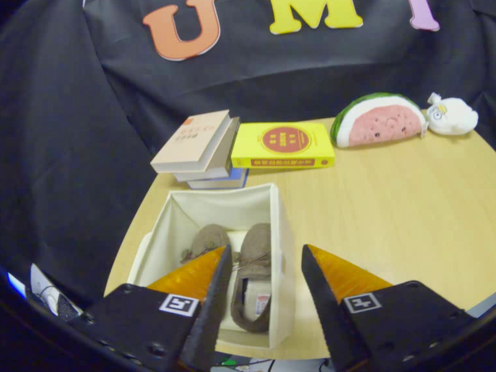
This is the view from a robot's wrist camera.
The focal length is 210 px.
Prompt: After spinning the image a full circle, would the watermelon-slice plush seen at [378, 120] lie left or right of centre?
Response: right

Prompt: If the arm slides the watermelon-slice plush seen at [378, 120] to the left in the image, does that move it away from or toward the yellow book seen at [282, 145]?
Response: toward

